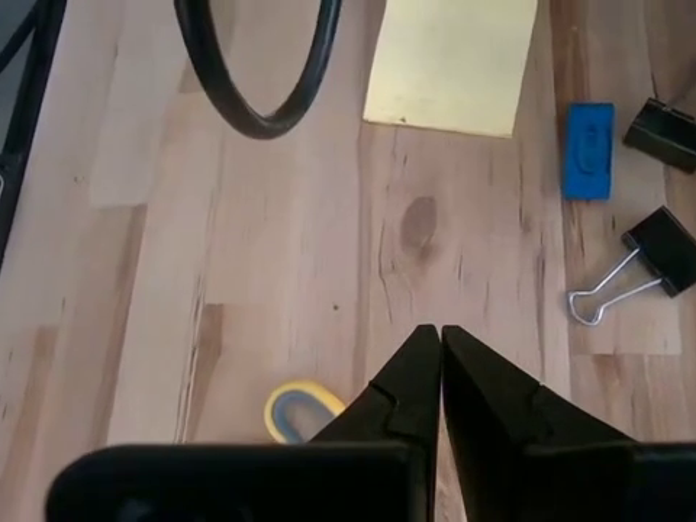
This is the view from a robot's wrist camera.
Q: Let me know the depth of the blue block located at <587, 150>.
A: 19.9 cm
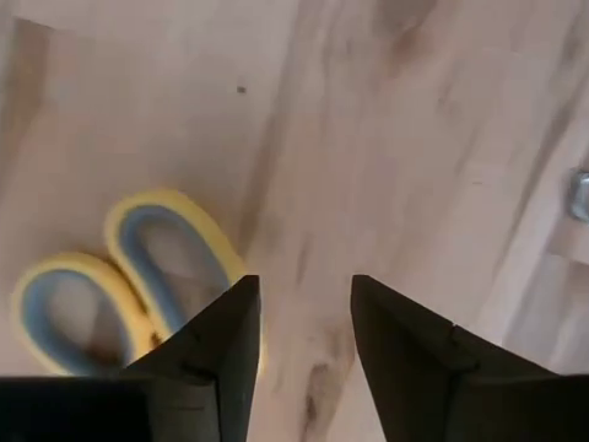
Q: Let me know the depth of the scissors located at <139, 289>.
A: 12.2 cm
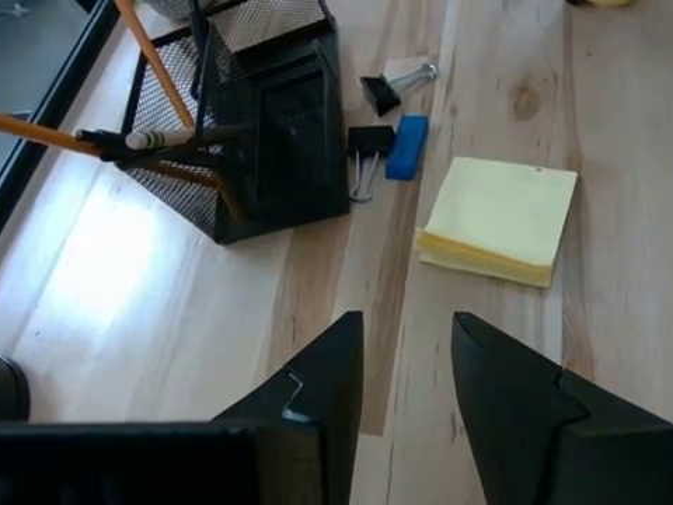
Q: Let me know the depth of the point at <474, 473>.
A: 21.5 cm
